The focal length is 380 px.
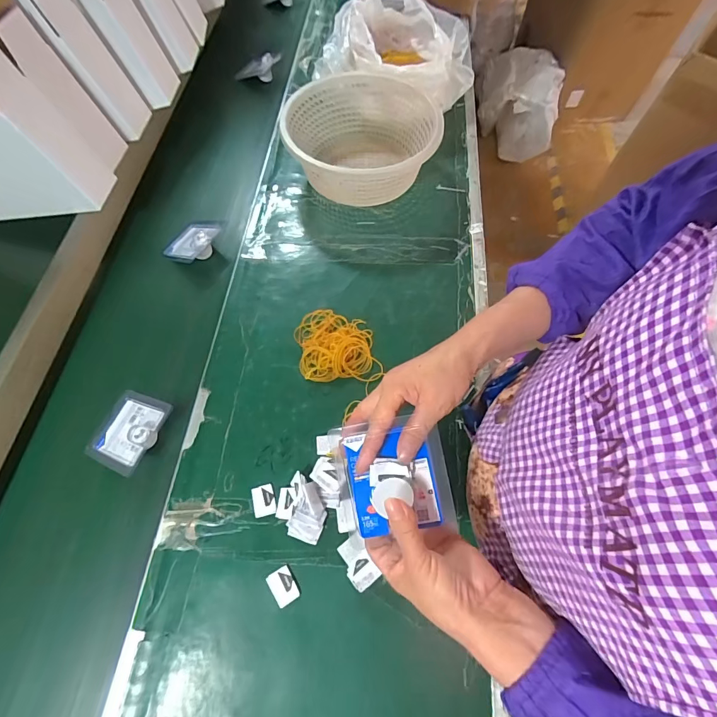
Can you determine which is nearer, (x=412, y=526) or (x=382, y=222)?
(x=412, y=526)

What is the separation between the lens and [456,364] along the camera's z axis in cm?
32.8

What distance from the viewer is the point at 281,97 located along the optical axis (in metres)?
0.902

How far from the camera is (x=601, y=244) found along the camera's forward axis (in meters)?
0.336

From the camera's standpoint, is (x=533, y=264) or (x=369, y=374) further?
(x=369, y=374)

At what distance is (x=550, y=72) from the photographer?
1908 mm

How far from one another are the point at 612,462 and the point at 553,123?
7.809 ft

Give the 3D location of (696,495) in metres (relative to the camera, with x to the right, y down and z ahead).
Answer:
(0.156, 0.063, 0.174)

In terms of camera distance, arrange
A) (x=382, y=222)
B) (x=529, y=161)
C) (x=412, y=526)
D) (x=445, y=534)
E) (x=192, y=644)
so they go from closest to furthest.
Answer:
(x=412, y=526) → (x=445, y=534) → (x=192, y=644) → (x=382, y=222) → (x=529, y=161)

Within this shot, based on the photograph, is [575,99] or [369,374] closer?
[369,374]

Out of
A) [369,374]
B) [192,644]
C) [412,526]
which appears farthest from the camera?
[369,374]

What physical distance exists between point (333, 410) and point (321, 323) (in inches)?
5.30

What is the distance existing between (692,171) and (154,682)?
0.681 meters

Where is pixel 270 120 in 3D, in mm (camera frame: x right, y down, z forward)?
(-227, -612, 969)

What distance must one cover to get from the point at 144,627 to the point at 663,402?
1.772ft

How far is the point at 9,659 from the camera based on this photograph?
1.777ft

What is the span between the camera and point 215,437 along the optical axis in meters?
0.518

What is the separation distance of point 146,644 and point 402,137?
35.34 inches

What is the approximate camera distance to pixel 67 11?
556mm

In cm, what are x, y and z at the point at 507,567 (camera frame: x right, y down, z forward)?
(14.2, 19.9, 35.9)

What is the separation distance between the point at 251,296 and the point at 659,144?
1.368 m

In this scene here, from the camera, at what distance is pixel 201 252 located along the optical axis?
0.641 metres

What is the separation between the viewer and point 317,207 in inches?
27.89
